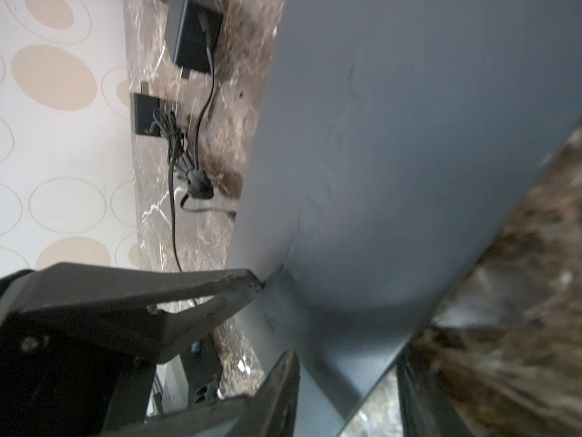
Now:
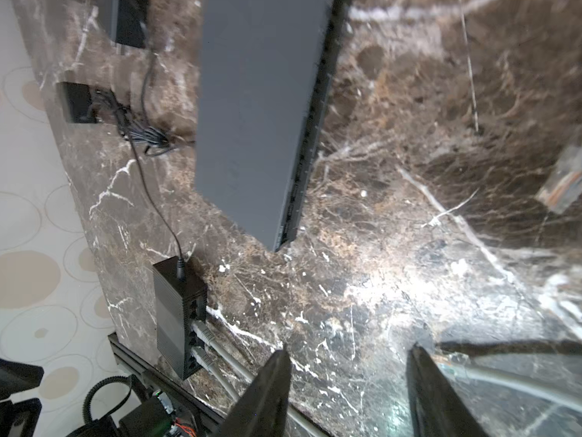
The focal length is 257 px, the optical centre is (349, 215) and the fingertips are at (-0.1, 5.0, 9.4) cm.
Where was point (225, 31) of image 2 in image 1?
[298, 82]
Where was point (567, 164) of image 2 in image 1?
out of view
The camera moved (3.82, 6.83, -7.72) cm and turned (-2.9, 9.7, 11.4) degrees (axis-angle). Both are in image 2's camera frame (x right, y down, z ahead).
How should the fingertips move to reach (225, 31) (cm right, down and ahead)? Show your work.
Same point in image 1: (298, 82)
Lens distortion: small, but non-square pixels can throw off triangulation
Depth by eye ~ 16.1 cm
Right of the camera ~ -7.8 cm
Down from the camera ~ -10.8 cm
Offset = (right, down, depth) - fingertips = (-7.8, -10.8, 16.1) - (-0.1, 5.0, 9.4) = (-7.7, -15.8, 6.7) cm
Between the fingers? no
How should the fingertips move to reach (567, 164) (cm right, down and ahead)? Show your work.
Same point in image 1: out of view, so can't triangulate
Depth by eye ~ 9.6 cm
Right of the camera = (x - centre x) * depth / focal length = (567 - 349) * 9.6 / 257 = 8.1 cm
Down from the camera = (y - centre y) * depth / focal length = (164 - 215) * 9.6 / 257 = -1.9 cm
Offset = (right, down, depth) - fingertips = (8.1, -1.9, 9.6) - (-0.1, 5.0, 9.4) = (8.2, -6.9, 0.2) cm
Between the fingers? no
